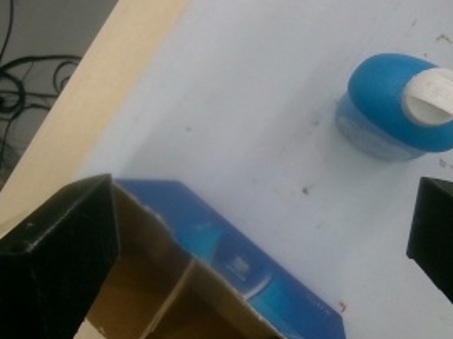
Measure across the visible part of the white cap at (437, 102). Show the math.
Physical size ≈ 3.2 cm
Edges: (420, 72), (447, 120)
Apparent size = √((447 - 420)² + (120 - 72)²) = 55 px
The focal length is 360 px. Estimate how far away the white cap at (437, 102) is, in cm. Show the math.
Distance = focal length · physical size / apparent size = 360 · 3.2 / 55 = 20.9 cm
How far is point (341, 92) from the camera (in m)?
0.40
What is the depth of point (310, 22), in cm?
40.3
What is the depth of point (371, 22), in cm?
38.9
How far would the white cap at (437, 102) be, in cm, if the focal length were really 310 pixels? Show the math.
Distance = focal length · physical size / apparent size = 310 · 3.2 / 55 = 18.0 cm
